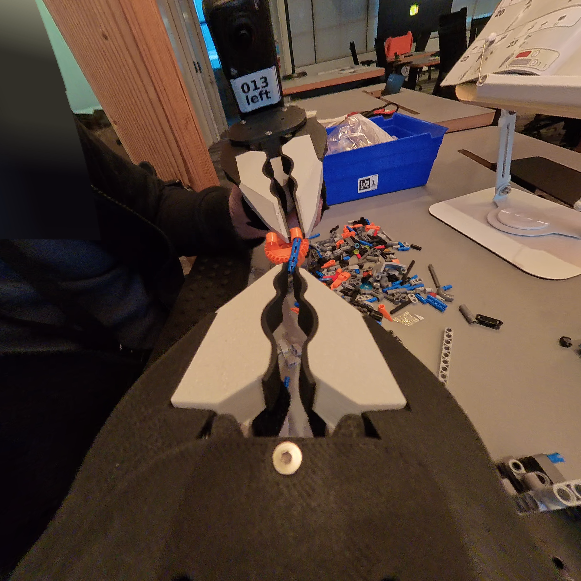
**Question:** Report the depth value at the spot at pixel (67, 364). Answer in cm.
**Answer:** 21.0 cm

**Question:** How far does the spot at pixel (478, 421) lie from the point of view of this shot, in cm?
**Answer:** 20.1 cm

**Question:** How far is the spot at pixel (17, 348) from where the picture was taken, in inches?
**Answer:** 7.1 in

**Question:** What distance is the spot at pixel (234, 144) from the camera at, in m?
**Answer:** 0.214 m

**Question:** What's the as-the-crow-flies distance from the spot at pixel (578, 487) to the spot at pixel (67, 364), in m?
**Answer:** 0.338 m

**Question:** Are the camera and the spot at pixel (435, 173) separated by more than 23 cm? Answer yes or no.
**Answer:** yes

